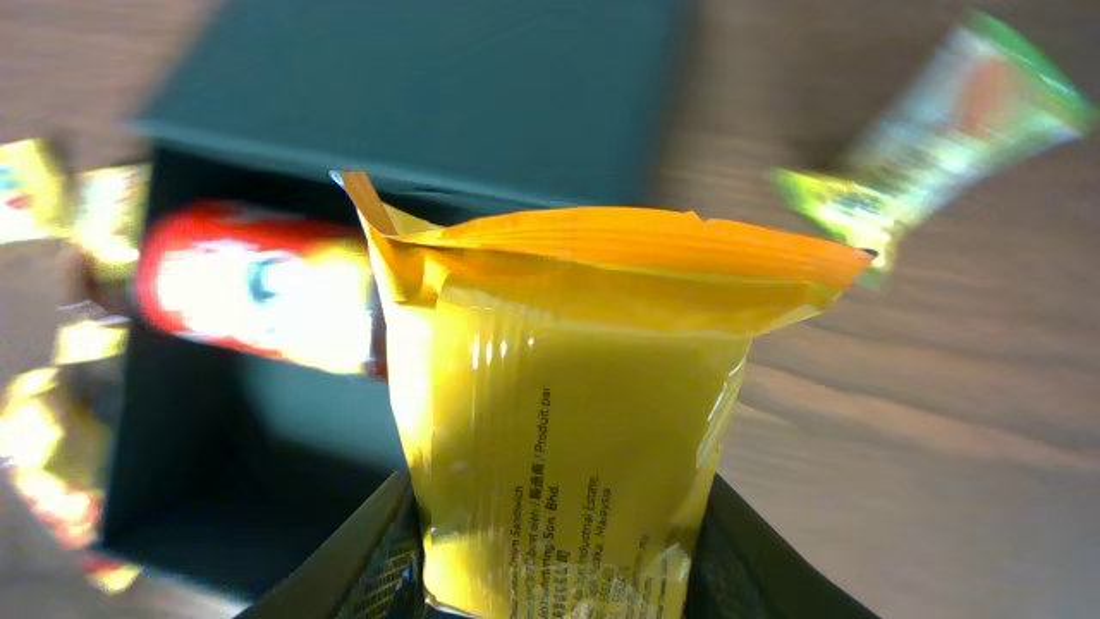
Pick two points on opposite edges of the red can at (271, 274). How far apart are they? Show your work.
Actual size ≈ 6.1 cm
Opposite edges: (253, 354), (285, 215)
Size in the image = √((285 − 253)² + (354 − 215)²) = 143 px
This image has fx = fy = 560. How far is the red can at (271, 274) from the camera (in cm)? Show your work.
Depth = focal length × actual size ÷ size in the image = 560 × 6.1 ÷ 143 = 23.9 cm
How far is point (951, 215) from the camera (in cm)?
24.4
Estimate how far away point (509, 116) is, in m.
0.203
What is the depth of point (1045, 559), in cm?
24.5
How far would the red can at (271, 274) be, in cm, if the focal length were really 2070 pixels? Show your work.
Depth = focal length × actual size ÷ size in the image = 2070 × 6.1 ÷ 143 = 88.3 cm
